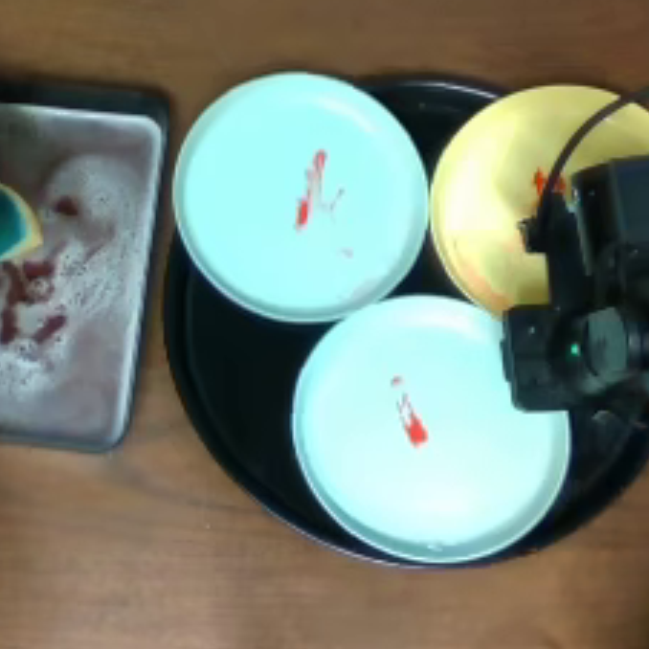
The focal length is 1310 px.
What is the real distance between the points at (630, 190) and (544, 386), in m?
0.16
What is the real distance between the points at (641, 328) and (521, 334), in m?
0.17
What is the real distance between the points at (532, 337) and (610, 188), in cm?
12.6
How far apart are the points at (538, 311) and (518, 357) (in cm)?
3.2
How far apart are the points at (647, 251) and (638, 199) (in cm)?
2.8
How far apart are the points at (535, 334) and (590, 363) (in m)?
0.05
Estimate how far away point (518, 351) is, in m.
0.81
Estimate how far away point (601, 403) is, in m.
0.81
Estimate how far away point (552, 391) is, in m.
0.80
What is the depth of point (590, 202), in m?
0.73
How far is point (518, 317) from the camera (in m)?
0.81
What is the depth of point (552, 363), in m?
0.80
